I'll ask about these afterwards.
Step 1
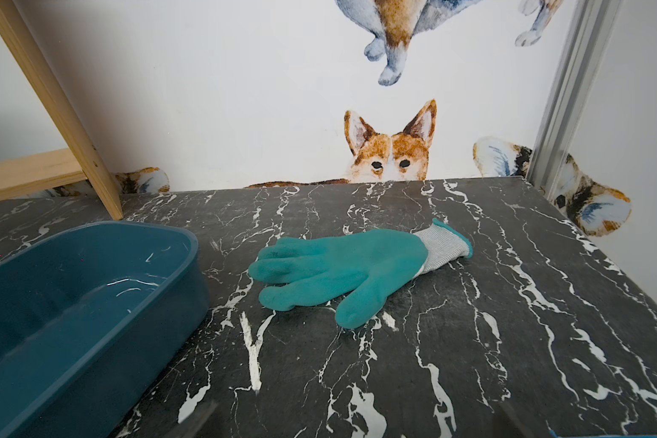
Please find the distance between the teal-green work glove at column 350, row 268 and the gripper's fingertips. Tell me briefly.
It measures 19.1 centimetres.
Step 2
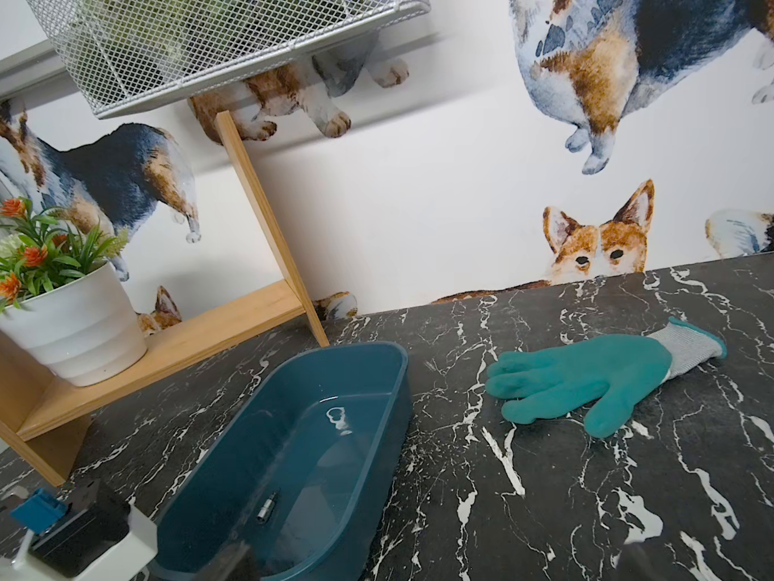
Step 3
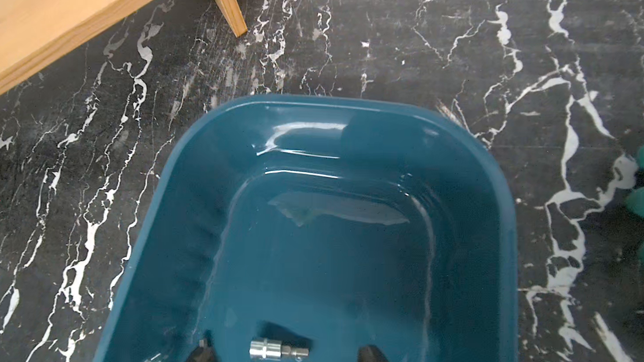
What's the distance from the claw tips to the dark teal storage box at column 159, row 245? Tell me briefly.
approx 10.0 centimetres
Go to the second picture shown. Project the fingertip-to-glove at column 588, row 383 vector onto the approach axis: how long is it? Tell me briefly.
Approximately 25.0 centimetres.
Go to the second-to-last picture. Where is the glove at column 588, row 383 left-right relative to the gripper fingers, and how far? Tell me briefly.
Around 14.2 centimetres right.
